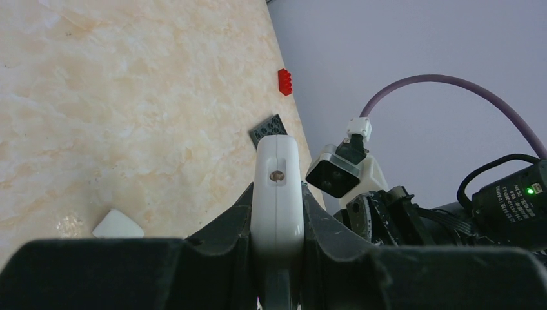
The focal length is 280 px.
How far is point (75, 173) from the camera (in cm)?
29.1
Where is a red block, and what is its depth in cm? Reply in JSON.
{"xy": [284, 74], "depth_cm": 74.1}
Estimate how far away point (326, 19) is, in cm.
78.6
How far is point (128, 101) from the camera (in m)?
0.362
